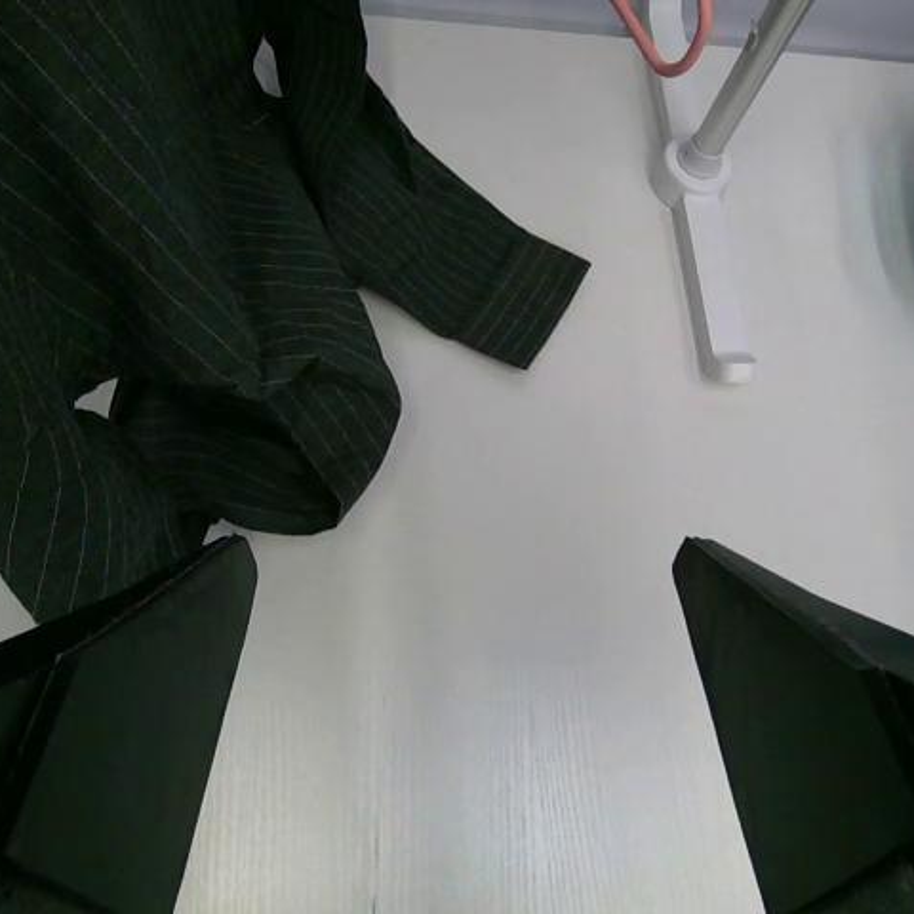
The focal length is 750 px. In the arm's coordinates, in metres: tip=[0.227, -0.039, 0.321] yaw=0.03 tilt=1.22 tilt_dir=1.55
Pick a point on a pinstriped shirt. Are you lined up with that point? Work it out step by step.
Pinstriped shirt: at (96, 204)
Where the gripper would land if it went straight down: (403, 678)
Gap right in the picture ≈ -0.123 m
Gap up in the picture ≈ 0.140 m
Picture right, in the arm's axes = (cos(yaw), sin(yaw)) = (cos(0.03), sin(0.03)) = (1.000, 0.030)
Picture up, in the arm's axes = (-sin(yaw), cos(yaw)) = (-0.030, 1.000)
Move = gap right × picture right + gap up × picture up = -0.123 × (1.000, 0.030) + 0.140 × (-0.030, 1.000) = (-0.127, 0.136) m
New position = tip + move = (0.227, -0.039) + (-0.127, 0.136) = (0.100, 0.097) m
Distance to move = √((-0.127)² + 0.136²) = 0.186 m
Lined up (within 0.02 m)? 0.186 ≥ 0.02, so no
